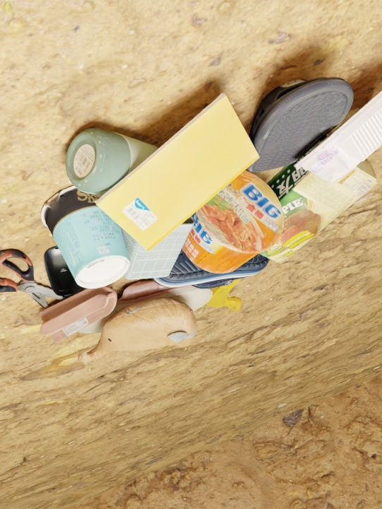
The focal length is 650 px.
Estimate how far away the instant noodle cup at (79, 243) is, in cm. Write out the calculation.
Edge pixels: (61, 189), (112, 283)
Physical size across the view ≈ 15.1 cm
Size in the image = √((112 - 61)² + (283 - 189)²) = 107 px
Distance = focal length × physical size / size in the image = 650 × 15.1 / 107 = 91.7 cm
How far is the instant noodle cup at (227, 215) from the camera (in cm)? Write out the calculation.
Edge pixels: (192, 262), (274, 192)
Physical size across the view ≈ 17.0 cm
Size in the image = √((274 - 192)² + (262 - 192)²) = 108 px
Distance = focal length × physical size / size in the image = 650 × 17.0 / 108 = 102.3 cm
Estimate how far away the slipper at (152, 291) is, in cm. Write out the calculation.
Edge pixels: (81, 329), (210, 299)
Physical size across the view ≈ 25.2 cm
Size in the image = √((210 - 81)² + (329 - 299)²) = 132 px
Distance = focal length × physical size / size in the image = 650 × 25.2 / 132 = 124.1 cm
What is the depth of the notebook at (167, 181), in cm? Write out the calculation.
Edge pixels: (118, 226), (241, 121)
Physical size across the view ≈ 21.0 cm
Size in the image = √((241 - 118)² + (226 - 121)²) = 162 px
Distance = focal length × physical size / size in the image = 650 × 21.0 / 162 = 84.3 cm
